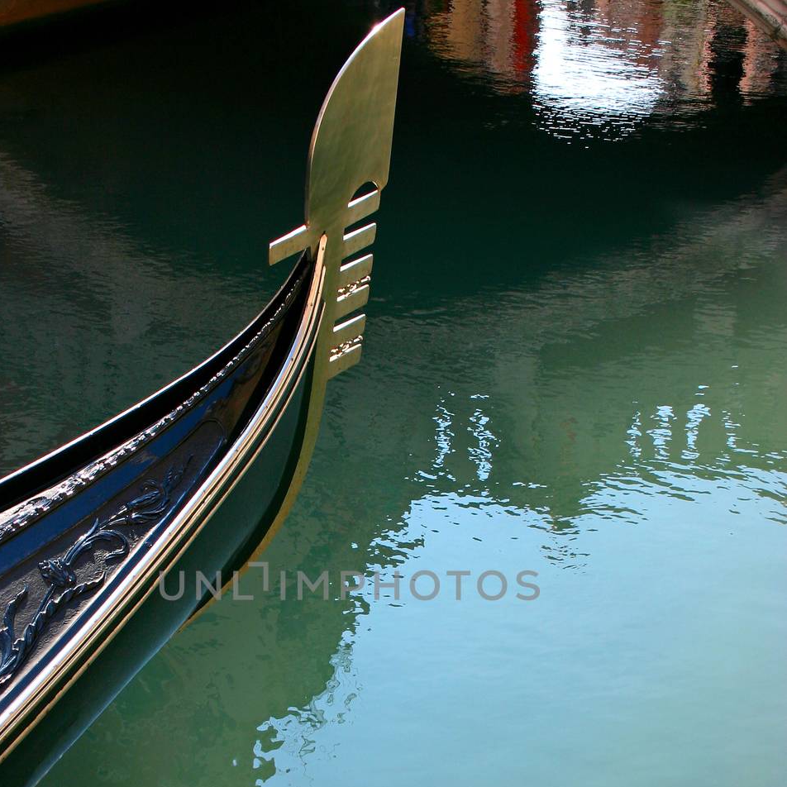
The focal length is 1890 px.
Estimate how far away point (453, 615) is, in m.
4.833
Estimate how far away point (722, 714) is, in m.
4.433
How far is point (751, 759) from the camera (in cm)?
429.1
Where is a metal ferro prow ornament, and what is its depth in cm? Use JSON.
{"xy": [341, 184], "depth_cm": 387.8}
